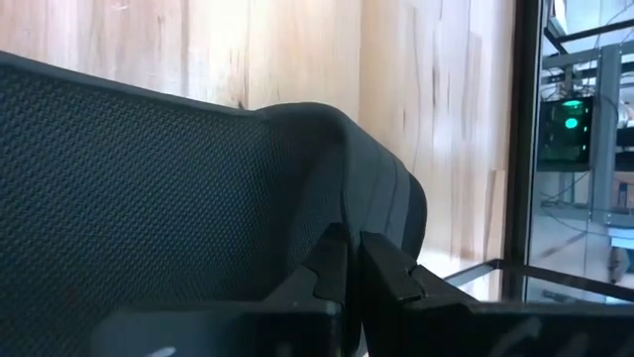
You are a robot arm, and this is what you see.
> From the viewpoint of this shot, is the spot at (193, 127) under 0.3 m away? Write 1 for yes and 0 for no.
1
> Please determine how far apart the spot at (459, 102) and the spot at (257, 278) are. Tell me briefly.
I get 0.218 m.
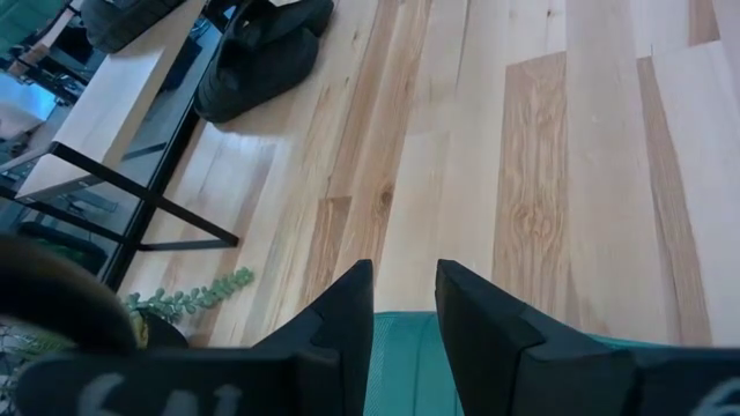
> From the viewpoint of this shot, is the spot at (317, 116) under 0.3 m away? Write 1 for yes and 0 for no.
0
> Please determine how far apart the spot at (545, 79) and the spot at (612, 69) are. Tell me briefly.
I get 0.045 m.
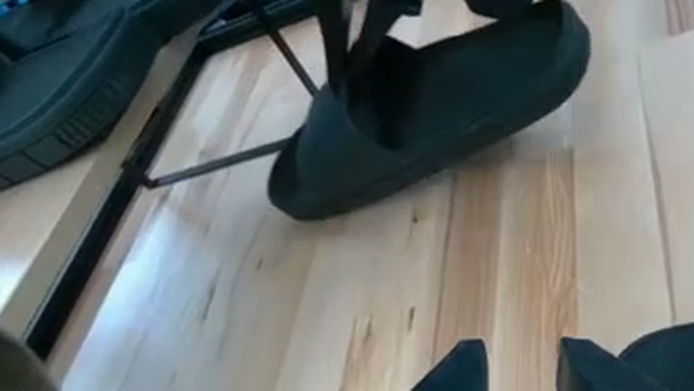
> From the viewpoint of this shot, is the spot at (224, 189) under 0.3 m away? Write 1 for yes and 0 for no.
0
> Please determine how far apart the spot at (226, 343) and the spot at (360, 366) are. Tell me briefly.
I get 0.110 m.
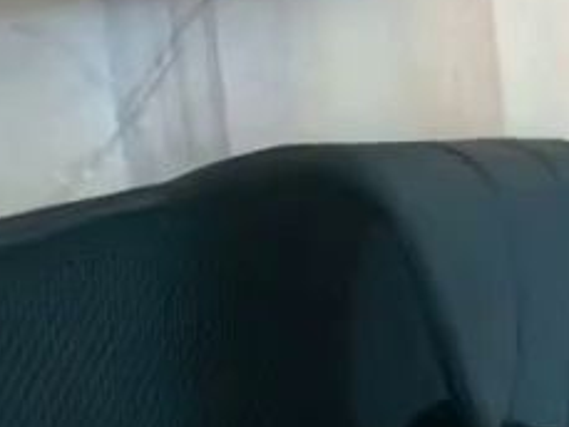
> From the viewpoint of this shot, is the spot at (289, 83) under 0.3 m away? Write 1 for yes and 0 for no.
1
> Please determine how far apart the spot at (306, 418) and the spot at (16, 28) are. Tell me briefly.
I get 0.080 m.
